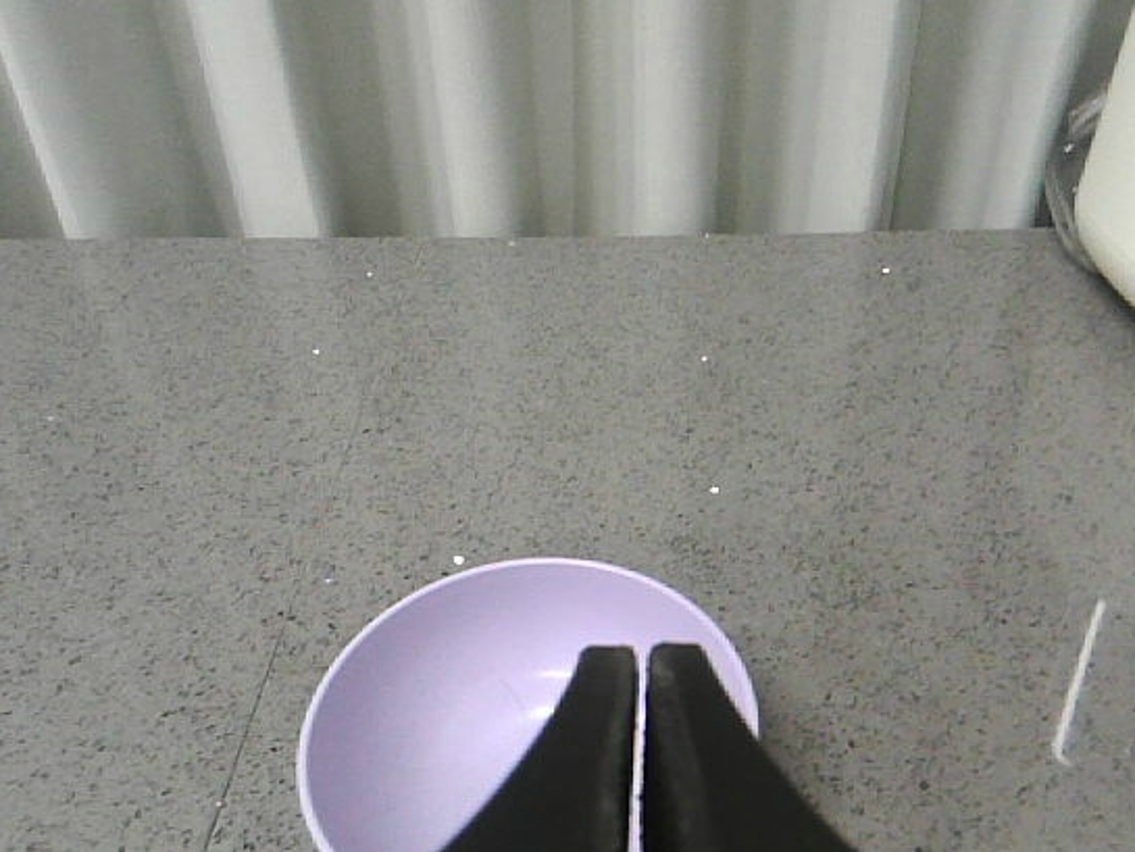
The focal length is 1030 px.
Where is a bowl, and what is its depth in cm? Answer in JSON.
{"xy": [440, 694], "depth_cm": 34.8}
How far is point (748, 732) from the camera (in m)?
0.096
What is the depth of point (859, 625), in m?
0.408
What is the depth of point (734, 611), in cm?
41.4
